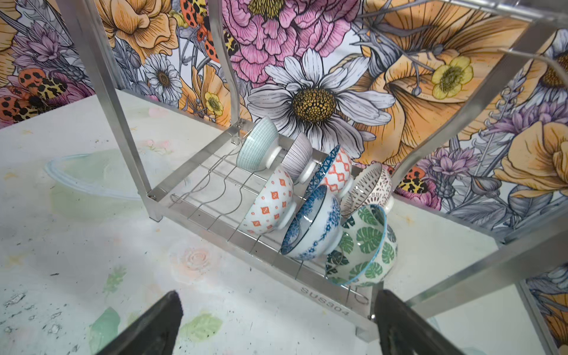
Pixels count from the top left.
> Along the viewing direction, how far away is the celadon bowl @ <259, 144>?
36.5 centimeters.
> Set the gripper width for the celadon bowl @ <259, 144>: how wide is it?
6.7 centimeters.
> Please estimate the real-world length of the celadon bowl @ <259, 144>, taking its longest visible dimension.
9.9 centimeters.
